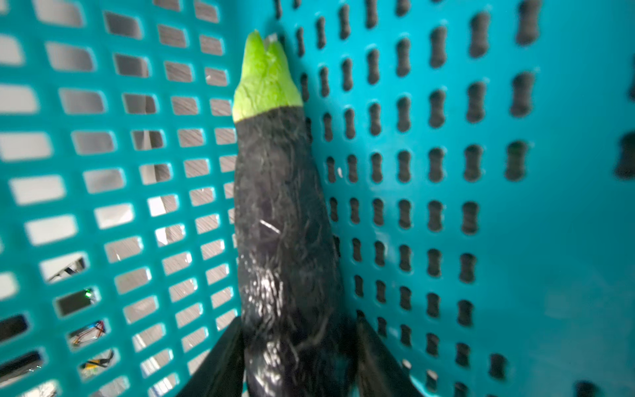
Question: If I'm looking through this camera, how far away is the surface at 485,282? Roughly is fine. Don't use digits.
Answer: Three inches.

Question: Find the real distance, not the image one, between the dark purple eggplant near 281,213 and the surface at 454,118. Roughly is fine. Don't use digits.
Answer: Two inches.

Question: Please tell me the depth of the dark purple eggplant near 281,213 as seen from the camera. Roughly is fine. Don't use digits.
Answer: Three inches.

